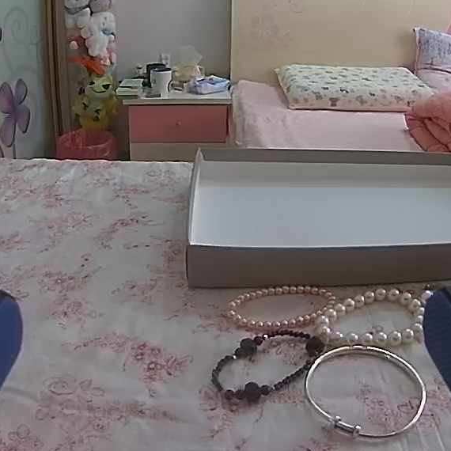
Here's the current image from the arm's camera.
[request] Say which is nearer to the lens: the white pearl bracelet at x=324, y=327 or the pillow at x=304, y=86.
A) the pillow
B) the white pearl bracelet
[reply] B
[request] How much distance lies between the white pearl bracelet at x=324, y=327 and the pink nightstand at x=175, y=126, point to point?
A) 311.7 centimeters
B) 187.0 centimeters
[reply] B
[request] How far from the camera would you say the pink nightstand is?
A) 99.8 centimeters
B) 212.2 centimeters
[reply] B
